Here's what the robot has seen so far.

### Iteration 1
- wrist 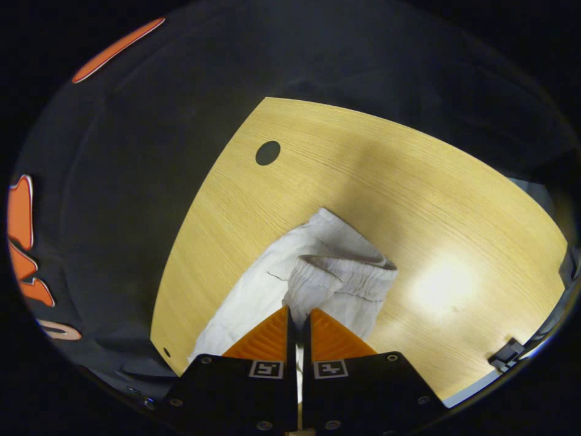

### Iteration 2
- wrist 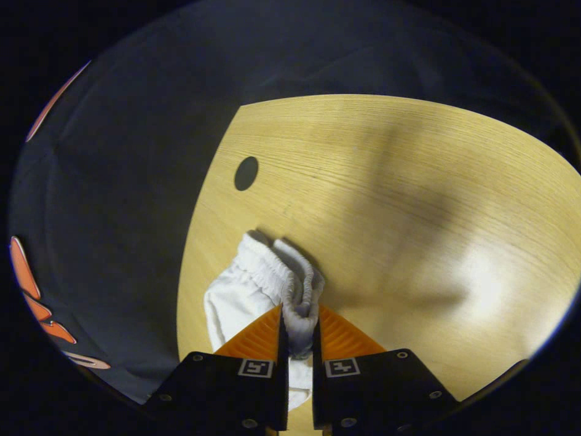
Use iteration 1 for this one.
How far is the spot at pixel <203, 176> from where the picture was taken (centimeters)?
The scene depth at the spot at pixel <203, 176> is 39.9cm.

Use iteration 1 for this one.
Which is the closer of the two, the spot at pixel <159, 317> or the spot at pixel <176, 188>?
Between the spot at pixel <159, 317> and the spot at pixel <176, 188>, the lens is nearest to the spot at pixel <176, 188>.

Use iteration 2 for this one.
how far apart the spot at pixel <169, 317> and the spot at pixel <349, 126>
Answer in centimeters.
From the spot at pixel <169, 317> to the spot at pixel <349, 126> it is 64.0cm.

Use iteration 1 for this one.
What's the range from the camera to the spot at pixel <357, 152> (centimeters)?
Relative to the camera, the spot at pixel <357, 152> sits at a depth of 25.5cm.

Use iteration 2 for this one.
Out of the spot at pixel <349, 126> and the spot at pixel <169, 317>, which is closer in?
Of the spot at pixel <169, 317> and the spot at pixel <349, 126>, the one nearer the lens is the spot at pixel <349, 126>.

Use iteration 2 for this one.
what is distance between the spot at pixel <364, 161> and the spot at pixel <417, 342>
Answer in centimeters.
The estimated distance from the spot at pixel <417, 342> to the spot at pixel <364, 161> is 20.0cm.

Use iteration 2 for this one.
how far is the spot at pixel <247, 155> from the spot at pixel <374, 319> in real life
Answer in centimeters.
Measured in 3D, the distance from the spot at pixel <374, 319> to the spot at pixel <247, 155> is 31.1cm.

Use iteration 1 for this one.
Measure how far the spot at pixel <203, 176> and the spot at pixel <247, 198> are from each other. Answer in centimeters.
As the crow flies, the spot at pixel <203, 176> to the spot at pixel <247, 198> is 15.2cm.

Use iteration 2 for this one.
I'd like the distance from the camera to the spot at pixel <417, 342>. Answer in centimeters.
The z-distance from the camera to the spot at pixel <417, 342> is 10.8cm.

